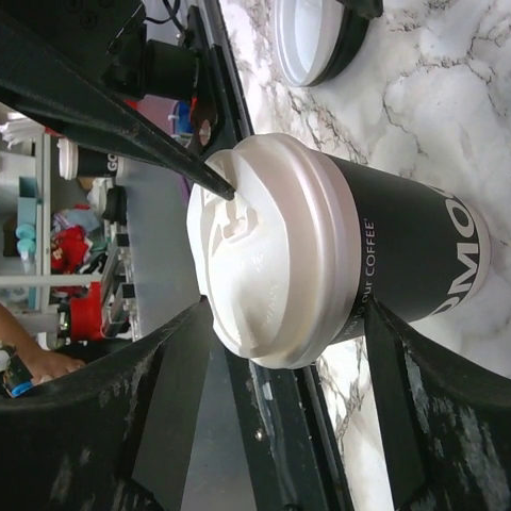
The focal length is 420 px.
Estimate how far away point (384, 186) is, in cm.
16.6
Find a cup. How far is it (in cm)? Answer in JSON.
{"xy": [318, 231], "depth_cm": 12.9}
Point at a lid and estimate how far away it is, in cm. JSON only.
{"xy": [276, 274], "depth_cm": 13.1}
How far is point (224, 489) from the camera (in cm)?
47.2
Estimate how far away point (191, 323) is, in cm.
12.4
